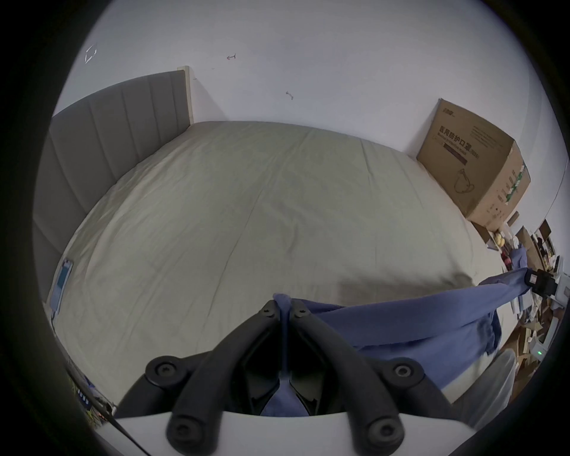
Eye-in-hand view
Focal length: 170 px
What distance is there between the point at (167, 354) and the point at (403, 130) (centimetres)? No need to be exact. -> 136 cm.
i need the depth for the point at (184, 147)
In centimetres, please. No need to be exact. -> 55 cm.
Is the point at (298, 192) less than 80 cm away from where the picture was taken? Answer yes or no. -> Yes.
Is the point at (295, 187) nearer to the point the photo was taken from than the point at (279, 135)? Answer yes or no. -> Yes.
